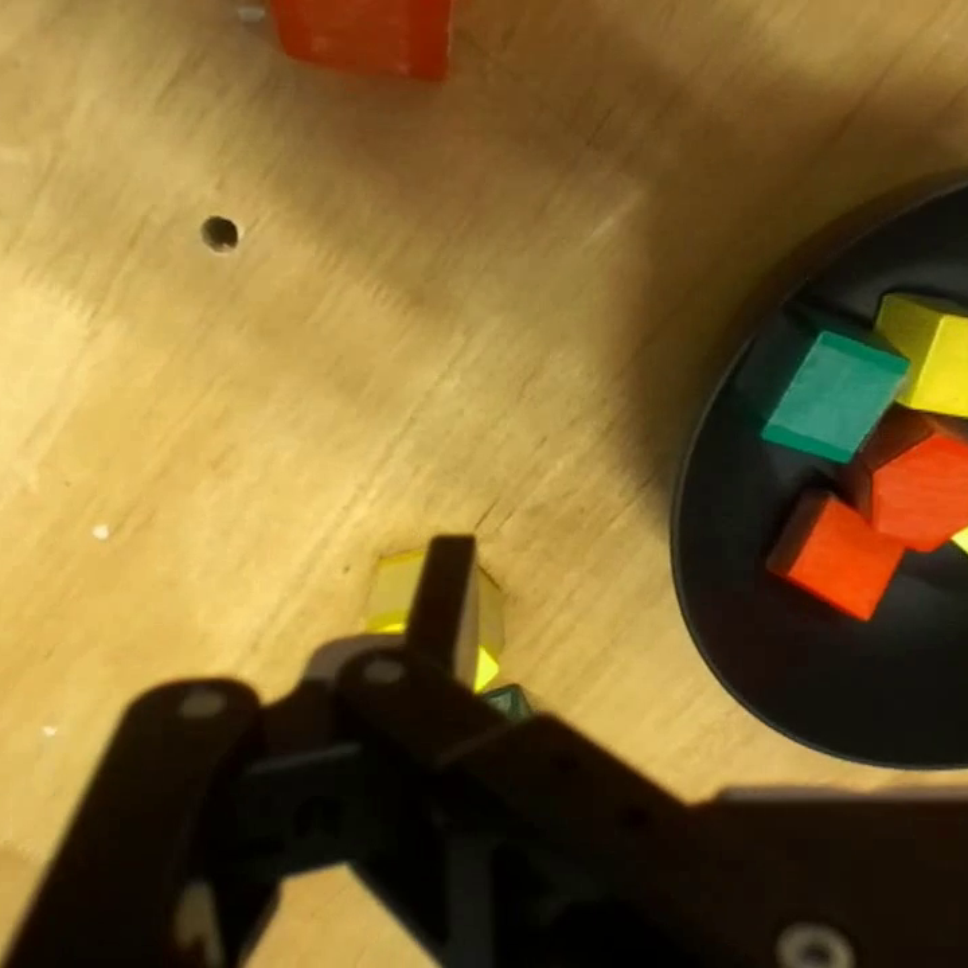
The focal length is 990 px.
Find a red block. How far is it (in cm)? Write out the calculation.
Location: (836, 559)
Endpoints: (787, 524), (889, 582)
Size in the image = √((889 - 787)² + (582 - 524)²) = 117 px
Real size ≈ 3.5 cm
Depth = focal length × real size / size in the image = 990 × 3.5 / 117 = 29.6 cm
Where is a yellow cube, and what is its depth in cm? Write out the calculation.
Location: (951, 344)
Endpoints: (912, 408), (950, 306)
Size in the image = √((950 - 912)² + (408 - 306)²) = 109 px
Real size ≈ 2.9 cm
Depth = focal length × real size / size in the image = 990 × 2.9 / 109 = 26.3 cm
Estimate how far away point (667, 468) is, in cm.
30.7
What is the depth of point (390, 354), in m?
0.283
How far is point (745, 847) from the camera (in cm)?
7.8
